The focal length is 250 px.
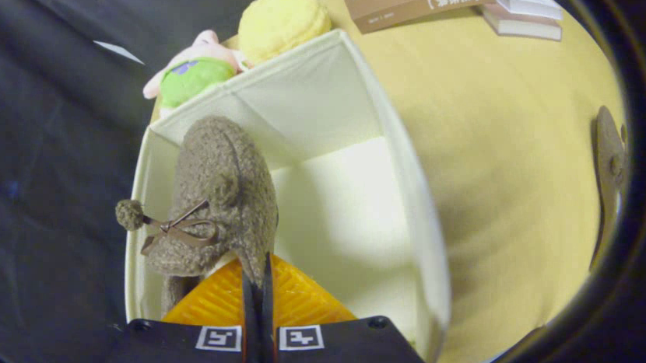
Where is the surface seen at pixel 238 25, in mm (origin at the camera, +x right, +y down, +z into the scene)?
(-228, -548, 609)

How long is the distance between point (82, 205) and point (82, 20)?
0.65 meters

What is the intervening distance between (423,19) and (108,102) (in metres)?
0.80

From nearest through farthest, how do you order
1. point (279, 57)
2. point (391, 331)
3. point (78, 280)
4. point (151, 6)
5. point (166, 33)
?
point (391, 331) < point (279, 57) < point (78, 280) < point (151, 6) < point (166, 33)

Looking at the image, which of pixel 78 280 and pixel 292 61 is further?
pixel 78 280

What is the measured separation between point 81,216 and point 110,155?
0.21 m

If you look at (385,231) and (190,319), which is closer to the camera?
(190,319)

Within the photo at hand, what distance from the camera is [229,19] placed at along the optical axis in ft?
1.90

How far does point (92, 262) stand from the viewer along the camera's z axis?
0.37m

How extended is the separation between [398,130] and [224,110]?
14.8cm

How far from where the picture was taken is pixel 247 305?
9.1 cm

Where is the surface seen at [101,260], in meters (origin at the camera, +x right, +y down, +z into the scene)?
(-0.482, 0.230, 0.394)

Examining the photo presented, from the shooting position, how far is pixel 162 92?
0.37 m

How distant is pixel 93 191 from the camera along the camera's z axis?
16.70 inches

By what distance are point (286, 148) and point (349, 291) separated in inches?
7.94

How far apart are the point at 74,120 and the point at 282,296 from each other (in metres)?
0.69

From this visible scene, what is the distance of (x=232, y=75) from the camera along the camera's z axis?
0.39 metres

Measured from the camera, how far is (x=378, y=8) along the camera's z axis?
0.31 meters

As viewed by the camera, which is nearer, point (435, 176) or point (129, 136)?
point (435, 176)

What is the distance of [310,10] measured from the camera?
0.993 feet

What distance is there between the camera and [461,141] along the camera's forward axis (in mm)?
274

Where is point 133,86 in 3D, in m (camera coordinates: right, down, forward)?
(-0.571, -0.336, 0.576)

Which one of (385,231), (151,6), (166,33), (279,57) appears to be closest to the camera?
(279,57)
